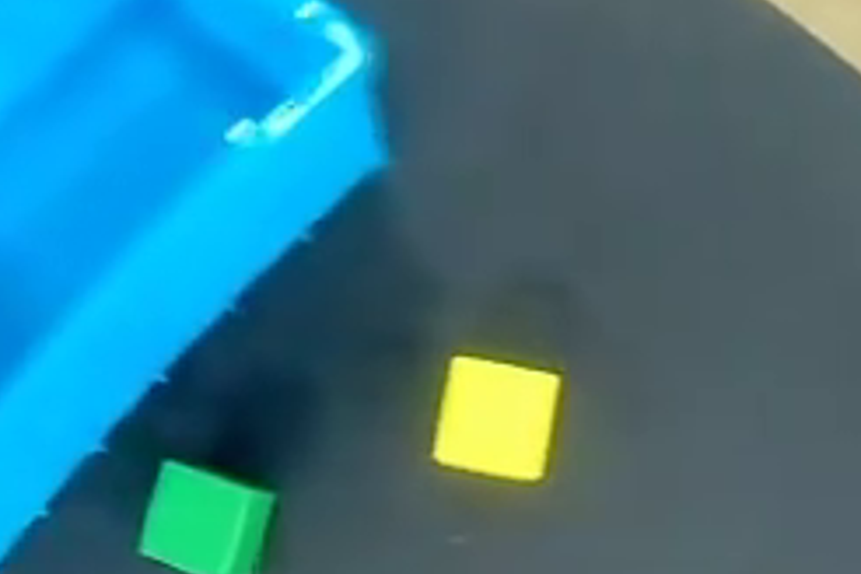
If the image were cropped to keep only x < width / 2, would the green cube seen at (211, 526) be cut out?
No
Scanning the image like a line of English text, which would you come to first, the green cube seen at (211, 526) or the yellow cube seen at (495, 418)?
The green cube
